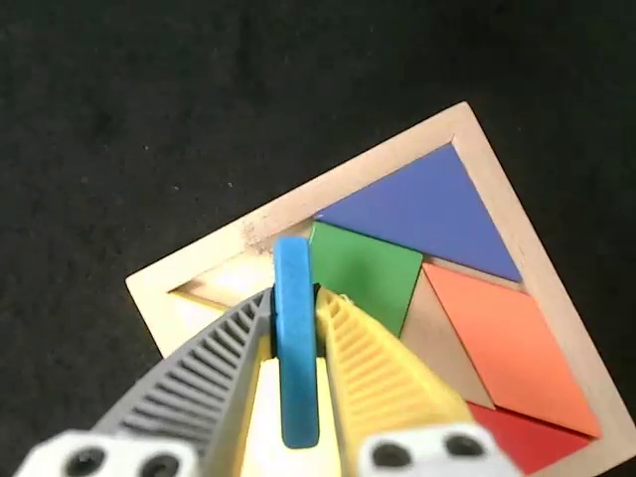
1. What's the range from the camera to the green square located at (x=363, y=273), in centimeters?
Maybe 14.2 centimeters.
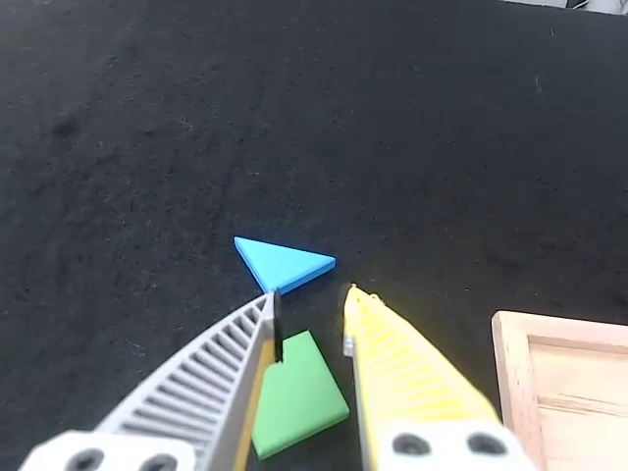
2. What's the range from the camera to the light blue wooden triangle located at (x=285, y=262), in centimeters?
Maybe 17.1 centimeters.
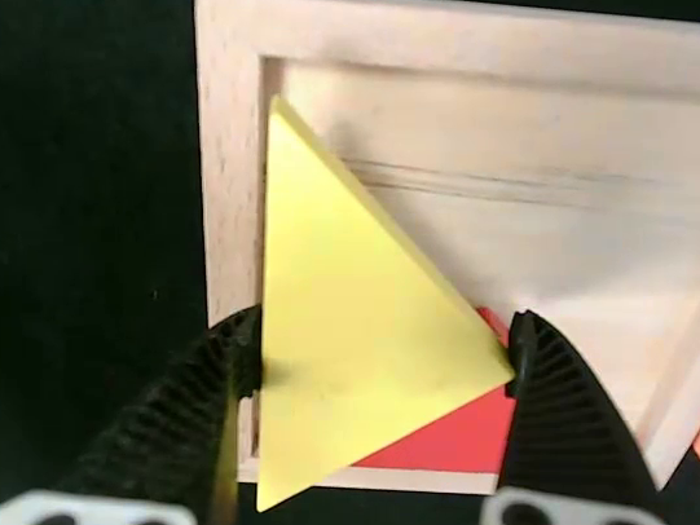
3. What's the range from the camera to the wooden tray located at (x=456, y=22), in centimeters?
Maybe 10.3 centimeters.
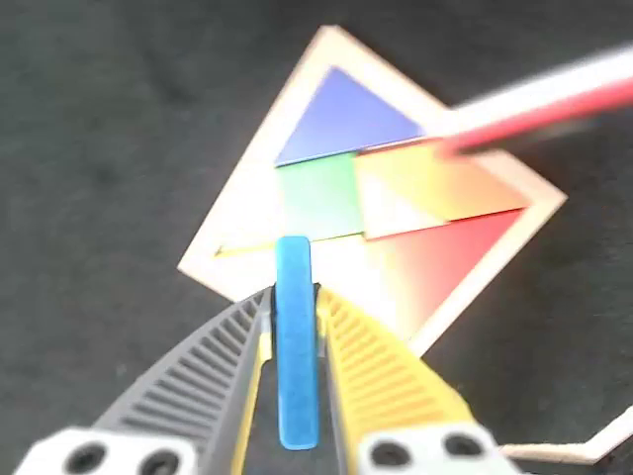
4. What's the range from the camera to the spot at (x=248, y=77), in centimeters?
Maybe 18.5 centimeters.
